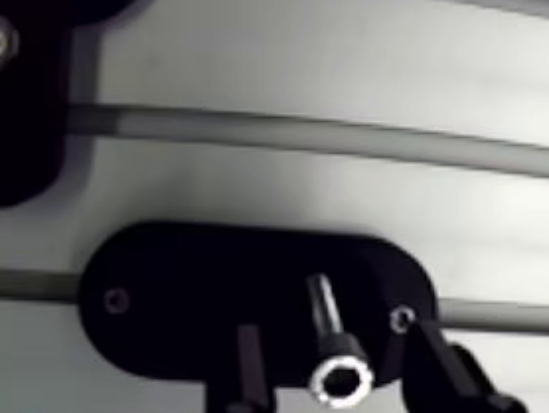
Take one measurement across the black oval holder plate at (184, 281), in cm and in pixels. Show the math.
Actual size ≈ 10.3 cm
Edges: (79, 295), (436, 317)
Size in the image = √((436 - 79)² + (317 - 295)²) = 358 px
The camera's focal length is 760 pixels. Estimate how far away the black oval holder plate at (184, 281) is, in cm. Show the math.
Depth = focal length · actual size / size in the image = 760 · 10.3 / 358 = 21.9 cm
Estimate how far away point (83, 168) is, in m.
0.22
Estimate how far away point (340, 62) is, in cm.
21.1
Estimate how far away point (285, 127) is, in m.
0.22
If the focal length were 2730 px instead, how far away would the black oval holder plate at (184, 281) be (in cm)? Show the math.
Depth = focal length · actual size / size in the image = 2730 · 10.3 / 358 = 78.5 cm
